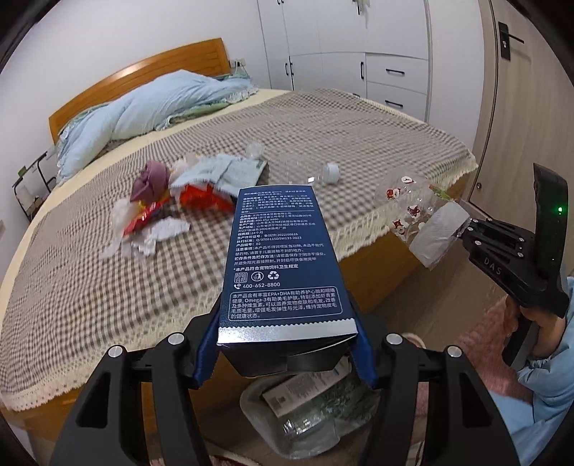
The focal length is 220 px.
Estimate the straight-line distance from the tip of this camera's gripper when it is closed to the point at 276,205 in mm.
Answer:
63

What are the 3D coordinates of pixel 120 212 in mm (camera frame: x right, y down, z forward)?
(-274, -48, 292)

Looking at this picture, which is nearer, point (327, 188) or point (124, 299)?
point (124, 299)

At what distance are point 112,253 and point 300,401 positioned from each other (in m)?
0.489

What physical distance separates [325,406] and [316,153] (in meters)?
0.599

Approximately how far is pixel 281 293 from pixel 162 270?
205mm

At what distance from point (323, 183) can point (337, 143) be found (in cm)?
18.5

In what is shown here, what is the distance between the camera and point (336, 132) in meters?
0.516

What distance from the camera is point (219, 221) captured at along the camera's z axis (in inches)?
12.06

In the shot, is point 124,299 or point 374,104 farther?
point 374,104

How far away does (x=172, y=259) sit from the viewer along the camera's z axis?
25.6 centimetres

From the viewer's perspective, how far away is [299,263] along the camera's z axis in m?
0.115

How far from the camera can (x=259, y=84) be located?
6.218 feet

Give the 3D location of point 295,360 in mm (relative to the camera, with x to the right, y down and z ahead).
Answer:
(5, 59, 99)

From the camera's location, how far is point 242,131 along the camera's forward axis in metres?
0.600

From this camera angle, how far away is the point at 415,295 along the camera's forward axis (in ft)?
2.140

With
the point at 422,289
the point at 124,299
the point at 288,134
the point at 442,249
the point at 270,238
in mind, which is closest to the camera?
the point at 270,238

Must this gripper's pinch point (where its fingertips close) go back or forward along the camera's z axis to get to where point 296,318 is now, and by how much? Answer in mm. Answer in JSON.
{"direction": "back", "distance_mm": 37}

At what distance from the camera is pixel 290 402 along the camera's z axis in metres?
0.410

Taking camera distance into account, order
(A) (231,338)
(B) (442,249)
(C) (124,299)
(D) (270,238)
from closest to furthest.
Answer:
(A) (231,338) < (D) (270,238) < (B) (442,249) < (C) (124,299)

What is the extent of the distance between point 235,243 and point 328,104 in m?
0.802

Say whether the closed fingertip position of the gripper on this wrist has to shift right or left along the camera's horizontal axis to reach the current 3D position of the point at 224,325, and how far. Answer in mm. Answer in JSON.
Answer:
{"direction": "left", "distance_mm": 26}

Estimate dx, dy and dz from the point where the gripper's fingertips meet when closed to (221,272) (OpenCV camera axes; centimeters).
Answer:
(-7.0, 0.1, 10.7)

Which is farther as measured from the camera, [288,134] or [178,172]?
[288,134]

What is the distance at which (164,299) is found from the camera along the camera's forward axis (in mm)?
215

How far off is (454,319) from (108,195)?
1147 millimetres

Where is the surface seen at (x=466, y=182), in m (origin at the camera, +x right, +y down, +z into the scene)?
(0.550, -0.177, 0.484)
